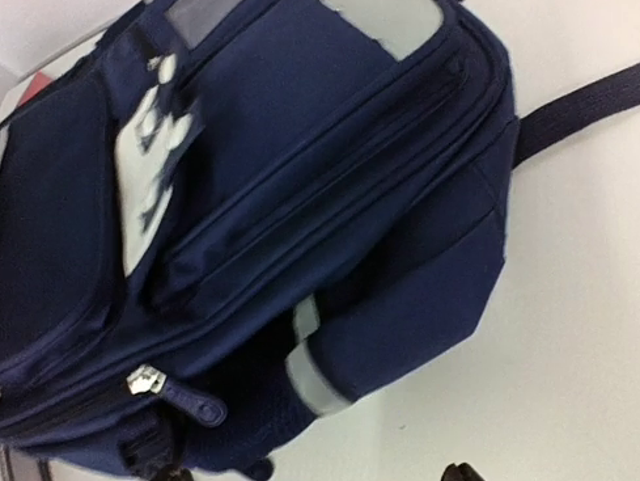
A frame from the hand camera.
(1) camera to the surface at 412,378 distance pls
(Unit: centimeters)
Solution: 20.1 centimeters.
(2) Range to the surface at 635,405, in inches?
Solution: 5.9 inches.
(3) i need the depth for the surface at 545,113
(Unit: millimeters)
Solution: 212 millimeters.
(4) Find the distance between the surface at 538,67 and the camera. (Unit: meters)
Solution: 0.222 meters.
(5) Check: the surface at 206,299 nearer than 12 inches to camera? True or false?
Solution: True.
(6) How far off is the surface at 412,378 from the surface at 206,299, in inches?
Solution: 4.4 inches.
